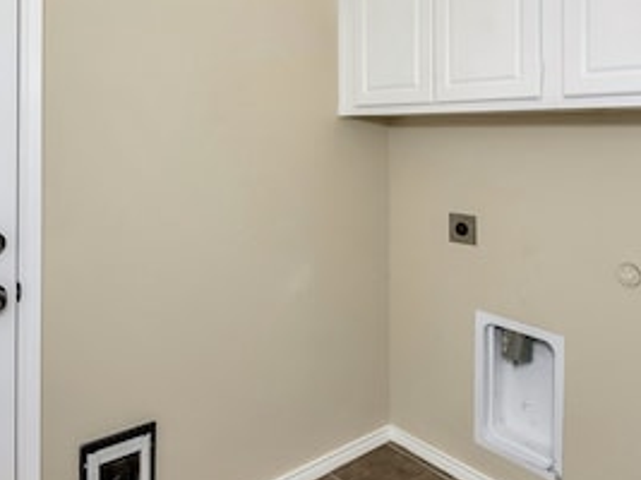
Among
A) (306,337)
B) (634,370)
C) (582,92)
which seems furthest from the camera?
(306,337)

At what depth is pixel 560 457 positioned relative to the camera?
2.15m

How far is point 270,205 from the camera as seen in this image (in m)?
2.12

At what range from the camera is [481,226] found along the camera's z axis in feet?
7.36

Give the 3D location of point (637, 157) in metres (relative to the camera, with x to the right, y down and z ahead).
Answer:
(0.93, -0.27, 1.84)

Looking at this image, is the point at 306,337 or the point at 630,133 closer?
the point at 630,133

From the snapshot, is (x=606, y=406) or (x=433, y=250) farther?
(x=433, y=250)

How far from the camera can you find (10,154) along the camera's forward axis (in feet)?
4.77

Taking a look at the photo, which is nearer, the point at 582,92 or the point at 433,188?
the point at 582,92

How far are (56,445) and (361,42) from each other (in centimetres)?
169

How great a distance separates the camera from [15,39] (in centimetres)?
141

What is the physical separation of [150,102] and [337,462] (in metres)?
1.62

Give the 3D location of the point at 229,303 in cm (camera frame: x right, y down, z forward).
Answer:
(-33, 20, 205)

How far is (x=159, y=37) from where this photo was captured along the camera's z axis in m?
1.70

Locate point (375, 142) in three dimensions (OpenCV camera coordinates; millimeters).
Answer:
(217, -427, 2455)

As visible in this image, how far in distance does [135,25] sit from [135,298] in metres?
0.84

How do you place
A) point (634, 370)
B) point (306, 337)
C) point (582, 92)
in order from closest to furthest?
point (582, 92), point (634, 370), point (306, 337)

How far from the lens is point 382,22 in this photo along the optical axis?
6.81ft

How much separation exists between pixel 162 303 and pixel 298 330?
617mm

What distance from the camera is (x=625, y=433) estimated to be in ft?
6.55

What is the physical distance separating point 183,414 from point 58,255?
2.31 feet

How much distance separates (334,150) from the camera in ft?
7.58

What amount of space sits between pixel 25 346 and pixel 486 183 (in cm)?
162
